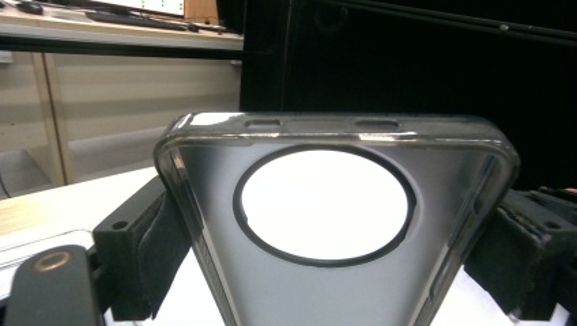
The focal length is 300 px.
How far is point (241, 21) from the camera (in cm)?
199.6
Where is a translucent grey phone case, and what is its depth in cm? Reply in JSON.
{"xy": [448, 155], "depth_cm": 6.4}
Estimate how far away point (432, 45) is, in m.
1.135
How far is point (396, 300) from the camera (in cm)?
9.3
